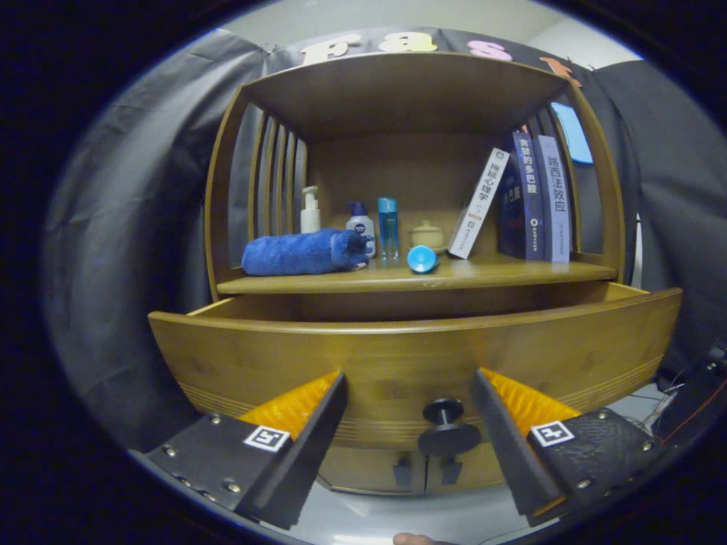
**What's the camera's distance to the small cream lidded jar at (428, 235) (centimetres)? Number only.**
46.7

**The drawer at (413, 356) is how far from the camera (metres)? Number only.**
0.134

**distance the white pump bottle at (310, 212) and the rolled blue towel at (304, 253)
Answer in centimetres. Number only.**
22.6

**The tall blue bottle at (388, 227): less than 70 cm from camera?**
yes

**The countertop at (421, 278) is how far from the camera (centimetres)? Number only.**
24.9

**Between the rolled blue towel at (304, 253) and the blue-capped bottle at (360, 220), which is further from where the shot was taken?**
blue-capped bottle

